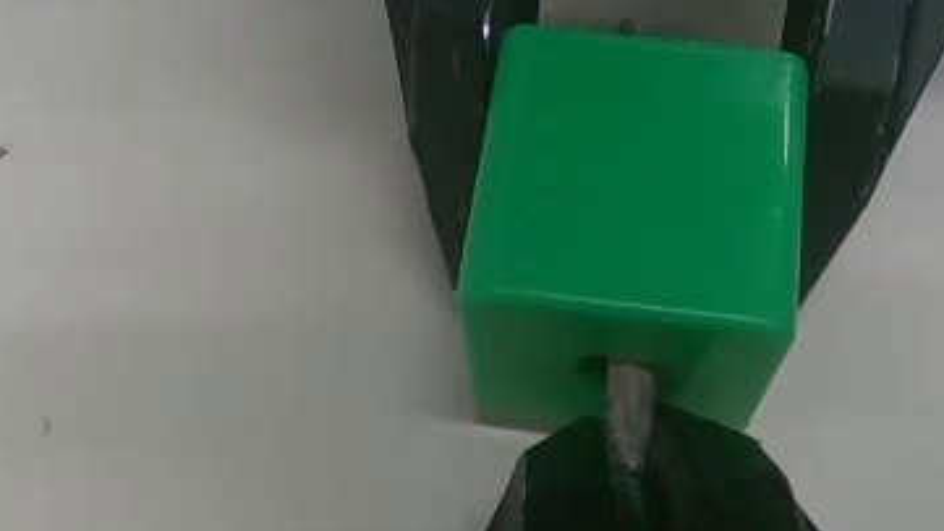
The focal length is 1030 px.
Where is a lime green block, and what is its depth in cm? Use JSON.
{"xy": [636, 202], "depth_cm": 8.6}
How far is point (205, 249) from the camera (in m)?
0.116
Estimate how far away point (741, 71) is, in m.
0.092
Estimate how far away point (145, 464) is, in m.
0.106
